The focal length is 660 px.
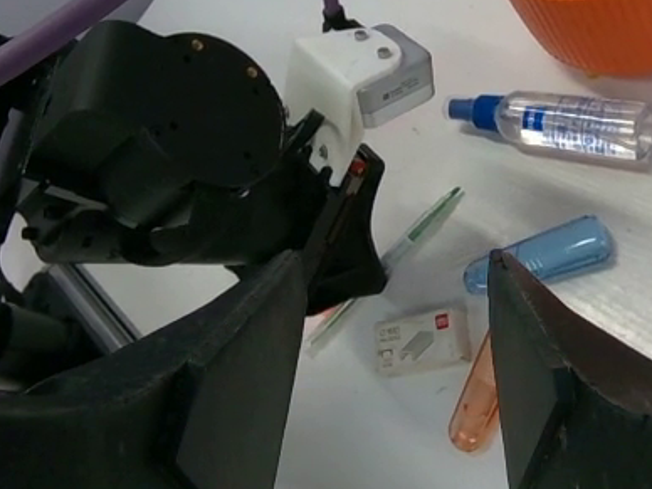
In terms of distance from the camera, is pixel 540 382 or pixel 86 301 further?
pixel 86 301

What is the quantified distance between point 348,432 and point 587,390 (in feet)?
1.126

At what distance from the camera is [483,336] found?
0.368 m

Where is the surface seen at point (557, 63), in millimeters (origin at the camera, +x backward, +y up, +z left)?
(-400, 116, -148)

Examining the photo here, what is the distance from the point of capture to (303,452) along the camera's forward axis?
41.6cm

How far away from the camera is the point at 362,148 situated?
1.059 ft

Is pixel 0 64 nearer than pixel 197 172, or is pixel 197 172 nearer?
pixel 0 64

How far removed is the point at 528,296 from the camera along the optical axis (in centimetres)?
10.9

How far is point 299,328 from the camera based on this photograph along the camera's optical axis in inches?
5.85

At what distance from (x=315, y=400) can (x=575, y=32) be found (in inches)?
10.50

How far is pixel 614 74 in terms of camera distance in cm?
35.0

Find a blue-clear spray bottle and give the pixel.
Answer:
[567,126]

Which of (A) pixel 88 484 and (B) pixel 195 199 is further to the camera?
(B) pixel 195 199

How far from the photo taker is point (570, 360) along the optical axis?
0.083 metres

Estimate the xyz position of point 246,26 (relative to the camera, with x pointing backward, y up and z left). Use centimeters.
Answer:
(-62.2, 20.6, 7.5)

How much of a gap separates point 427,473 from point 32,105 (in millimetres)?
261

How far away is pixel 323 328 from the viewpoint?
43.9cm

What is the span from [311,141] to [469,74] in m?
0.180
